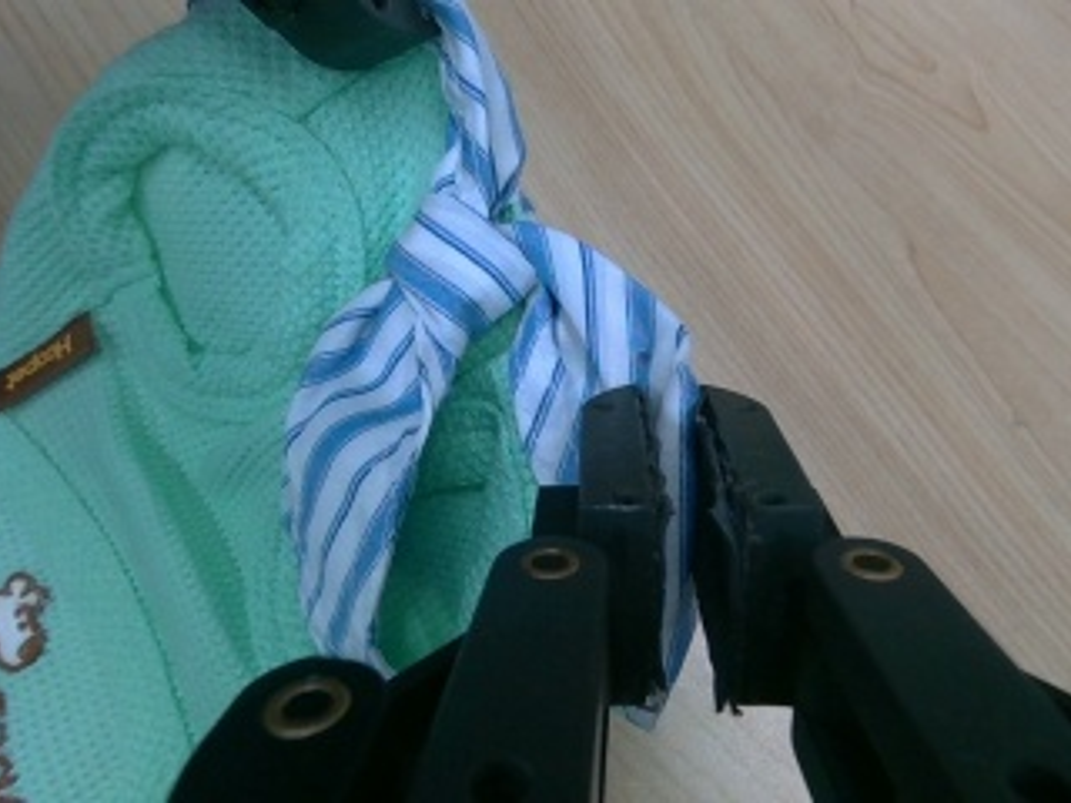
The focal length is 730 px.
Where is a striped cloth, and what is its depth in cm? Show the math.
Position in the image: (476, 262)
Endpoints: (319, 339), (687, 339)
Apparent span = 687 - 319 = 368 px
Physical span ≈ 4.7 cm
Distance = focal length · physical span / apparent span = 730 · 4.7 / 368 = 9.3 cm
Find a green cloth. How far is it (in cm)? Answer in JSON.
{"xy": [142, 209], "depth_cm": 11.6}
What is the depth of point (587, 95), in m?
0.22
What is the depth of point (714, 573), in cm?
8.1
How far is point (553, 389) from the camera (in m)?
0.10
